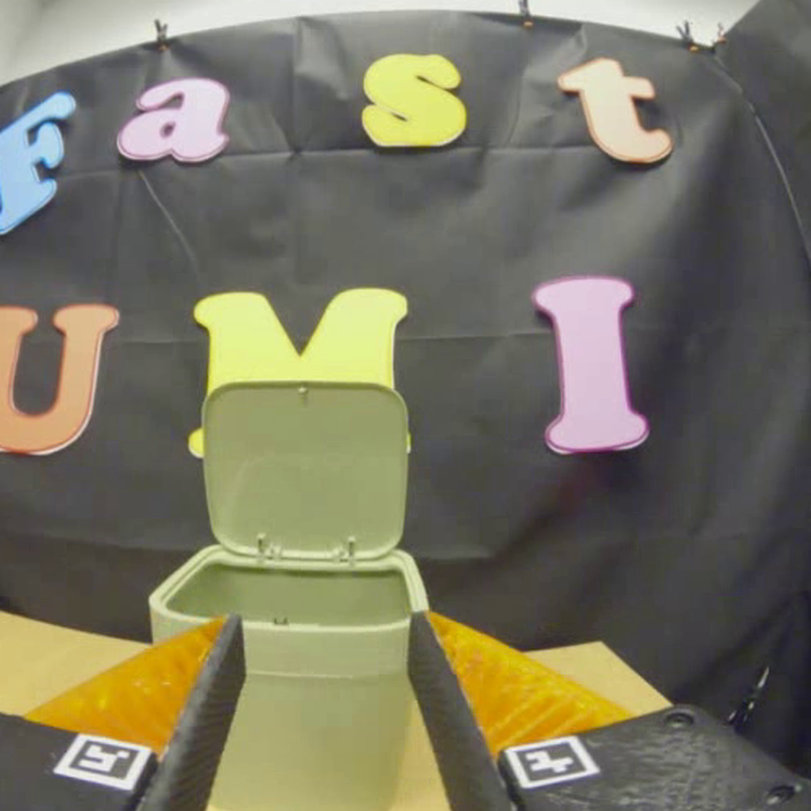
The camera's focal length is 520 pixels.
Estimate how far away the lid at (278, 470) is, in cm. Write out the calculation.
Actual size ≈ 19.8 cm
Edges: (203, 470), (407, 470)
Size in pixels = 407 - 203 = 204 px
Depth = focal length × actual size / size in pixels = 520 × 19.8 / 204 = 50.5 cm
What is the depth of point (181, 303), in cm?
84.8
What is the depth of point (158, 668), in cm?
10.8
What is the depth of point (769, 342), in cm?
64.5
